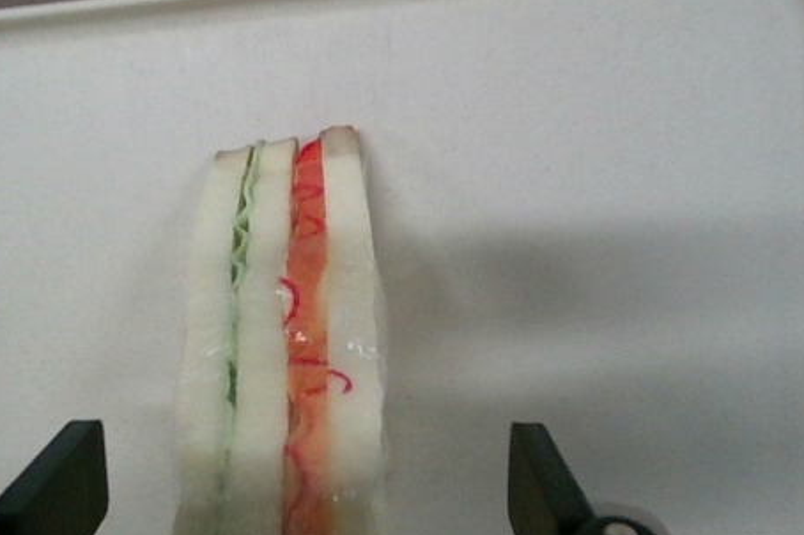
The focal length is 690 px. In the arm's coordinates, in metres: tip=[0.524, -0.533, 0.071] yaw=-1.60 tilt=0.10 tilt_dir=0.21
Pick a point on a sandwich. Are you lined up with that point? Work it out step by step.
Sandwich: at (286, 383)
Going straight down, the gripper lands at: (313, 432)
Gap right in the image ≈ -0.005 m
Gap up in the image ≈ 0.016 m
Image right, in the arm's axes = (cos(yaw), sin(yaw)) = (cos(-1.60), sin(-1.60)) = (-0.029, -1.000)
Image up, in the arm's axes = (-sin(yaw), cos(yaw)) = (1.000, -0.029)
Move = gap right × image right + gap up × image up = -0.005 × (-0.029, -1.000) + 0.016 × (1.000, -0.029) = (0.016, 0.005) m
New position = tip + move = (0.524, -0.533) + (0.016, 0.005) = (0.540, -0.528) m
Length of the move = √(0.016² + 0.005²) = 0.017 m
Lined up (within 0.02 m)? 0.017 < 0.02, so yes
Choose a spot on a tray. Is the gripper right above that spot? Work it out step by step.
Tray: at (643, 224)
Going straight down, the gripper lands at: (313, 432)
Gap right in the image ≈ 0.103 m
Gap up in the image ≈ 0.044 m
Image right, in the arm's axes = (cos(yaw), sin(yaw)) = (cos(-1.60), sin(-1.60)) = (-0.029, -1.000)
Image up, in the arm's axes = (-sin(yaw), cos(yaw)) = (1.000, -0.029)
Move = gap right × image right + gap up × image up = 0.103 × (-0.029, -1.000) + 0.044 × (1.000, -0.029) = (0.041, -0.104) m
New position = tip + move = (0.524, -0.533) + (0.041, -0.104) = (0.565, -0.637) m
Length of the move = √(0.041² + (-0.104)²) = 0.112 m
Lined up (within 0.02 m)? 0.112 ≥ 0.02, so no
